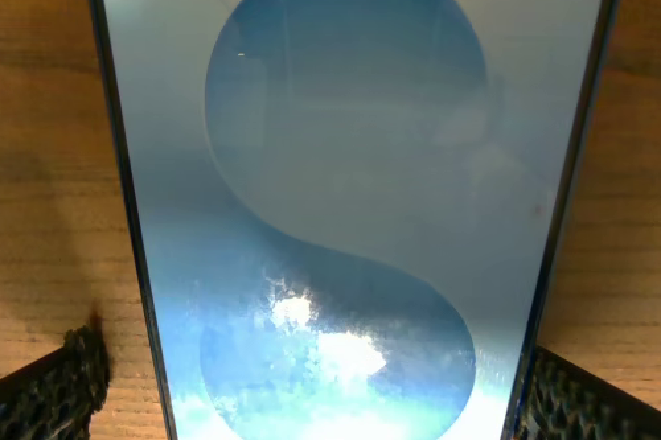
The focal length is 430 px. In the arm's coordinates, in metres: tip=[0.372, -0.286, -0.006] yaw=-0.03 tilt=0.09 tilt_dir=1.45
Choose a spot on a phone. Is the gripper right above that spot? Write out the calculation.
Phone: pixel (348, 112)
Where the gripper would land: (301, 370)
Error right in the image ≈ 0.006 m
Error up in the image ≈ 0.057 m
Image right, in the arm's axes = (cos(yaw), sin(yaw)) = (cos(-0.03), sin(-0.03)) = (1.000, -0.030)
Image up, in the arm's axes = (-sin(yaw), cos(yaw)) = (0.030, 1.000)
Move = error right × image right + error up × image up = 0.006 × (1.000, -0.030) + 0.057 × (0.030, 1.000) = (0.008, 0.057) m
New position = tip + move = (0.372, -0.286) + (0.008, 0.057) = (0.380, -0.229) m
Distance to move = √(0.008² + 0.057²) = 0.058 m
Lined up (within 0.02 m)? 0.058 ≥ 0.02, so no
